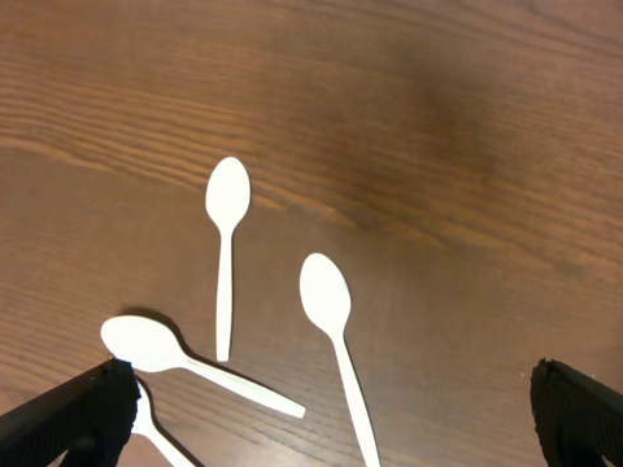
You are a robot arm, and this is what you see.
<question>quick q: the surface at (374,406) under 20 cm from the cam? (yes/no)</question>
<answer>no</answer>
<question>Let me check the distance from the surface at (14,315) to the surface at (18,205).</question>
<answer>A string stretched from the surface at (14,315) to the surface at (18,205) would measure 9.6 cm.</answer>
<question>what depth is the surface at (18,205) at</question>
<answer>The estimated depth of the surface at (18,205) from the camera is 37.9 cm.</answer>
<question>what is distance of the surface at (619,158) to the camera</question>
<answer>The z-distance from the camera to the surface at (619,158) is 33.4 cm.</answer>
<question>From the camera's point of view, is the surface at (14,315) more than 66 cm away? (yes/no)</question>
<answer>no</answer>
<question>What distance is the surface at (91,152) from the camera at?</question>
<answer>The depth of the surface at (91,152) is 38.3 cm.</answer>
